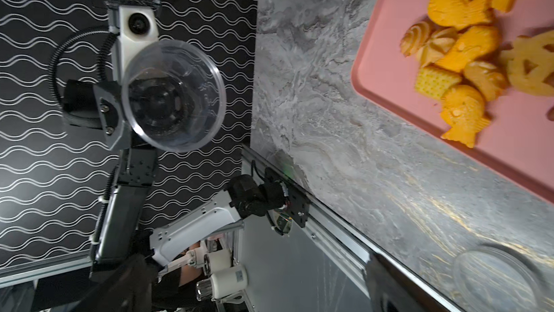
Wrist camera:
Please report the distance between the lens and the cookies at (468, 58). 229 mm
I'd like to know the width of the cookies at (468, 58). 29 mm
